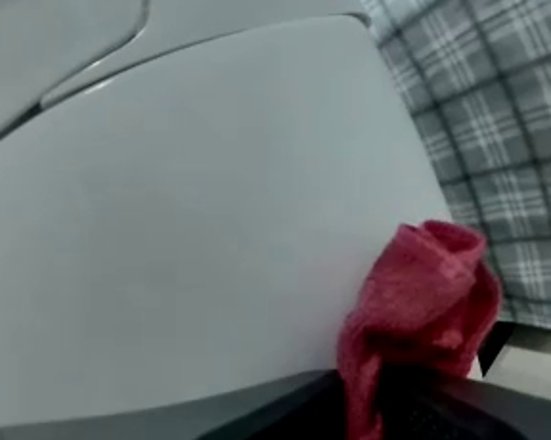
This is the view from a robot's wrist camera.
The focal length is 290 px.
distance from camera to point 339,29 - 127mm.
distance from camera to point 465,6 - 166mm.
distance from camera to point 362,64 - 133mm.
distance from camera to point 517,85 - 164mm.
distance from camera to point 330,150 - 131mm.
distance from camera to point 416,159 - 147mm.
